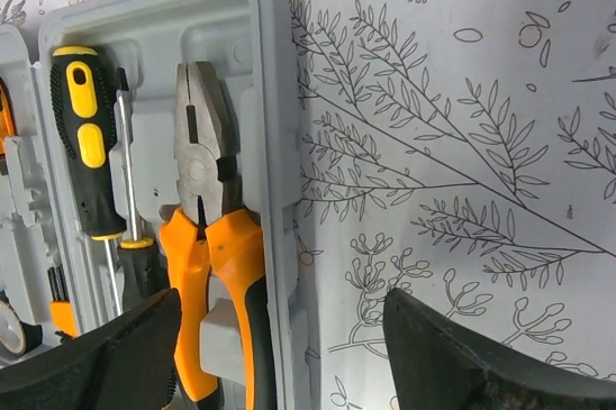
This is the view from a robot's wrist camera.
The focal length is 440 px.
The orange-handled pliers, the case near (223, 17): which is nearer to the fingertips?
The orange-handled pliers.
